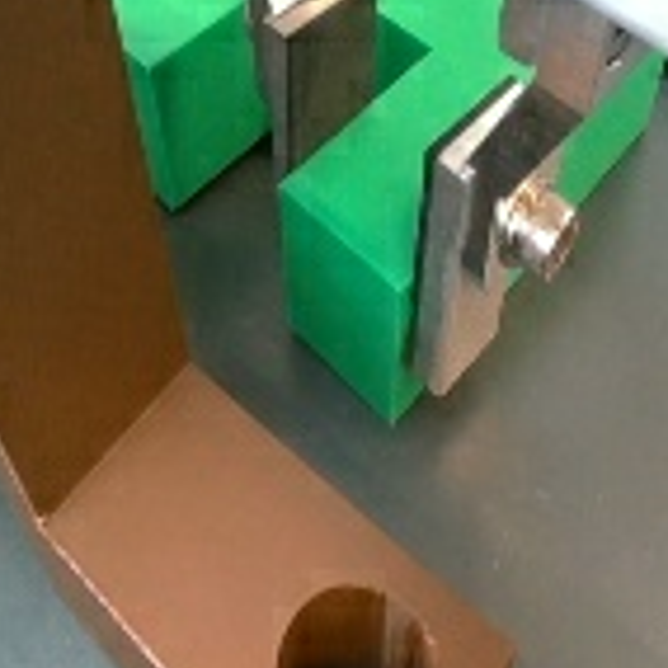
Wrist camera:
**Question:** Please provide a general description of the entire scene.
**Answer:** A brown, angled part with a hole in it occupies the left and lower portions of the view. Behind it, green block-like pieces with metal plates, one of which carries a shiny bolt-like cylinder, stand on a dark grey surface. A pale object is partly visible in the upper right corner.

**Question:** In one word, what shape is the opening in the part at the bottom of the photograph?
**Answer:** Round

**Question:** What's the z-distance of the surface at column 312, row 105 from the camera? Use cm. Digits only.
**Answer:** 15.8

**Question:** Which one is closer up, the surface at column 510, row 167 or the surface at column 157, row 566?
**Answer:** surface at column 157, row 566

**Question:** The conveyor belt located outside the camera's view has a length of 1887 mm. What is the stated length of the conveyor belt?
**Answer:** 1887 mm

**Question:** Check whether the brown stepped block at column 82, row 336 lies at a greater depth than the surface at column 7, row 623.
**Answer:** No.

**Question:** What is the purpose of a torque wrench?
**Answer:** A torque wrench is used to tighten a fastener to a specified torque.

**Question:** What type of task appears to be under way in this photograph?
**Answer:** Unclear; possibly part assembly or fixturing

